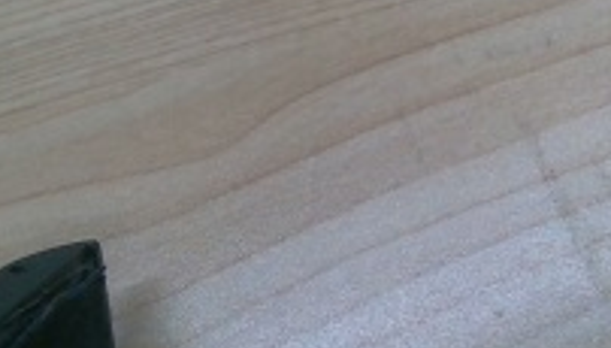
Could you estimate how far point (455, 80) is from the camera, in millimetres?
117
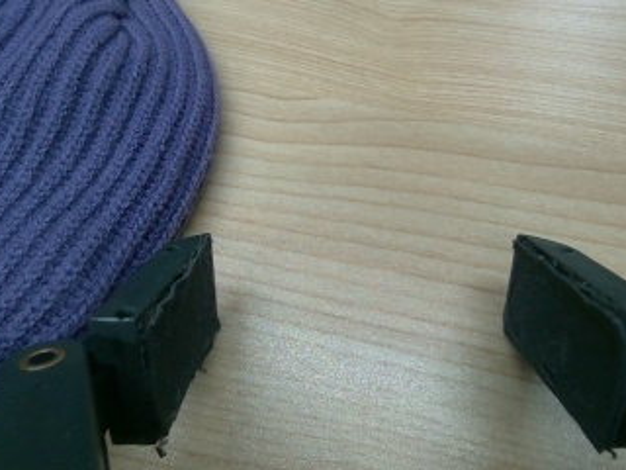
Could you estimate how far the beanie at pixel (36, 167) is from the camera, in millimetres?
102
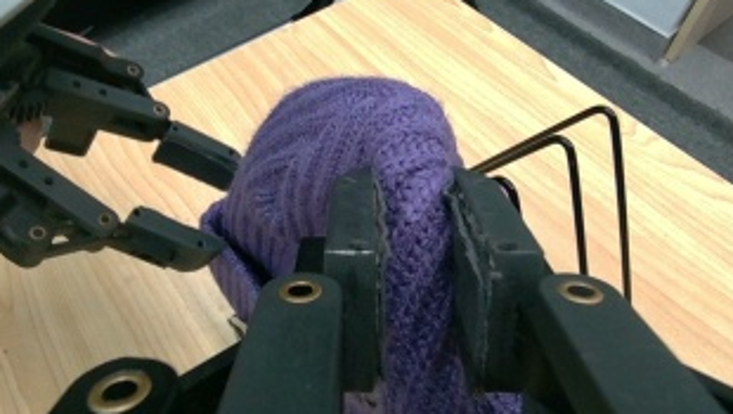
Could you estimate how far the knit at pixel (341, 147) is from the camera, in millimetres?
133
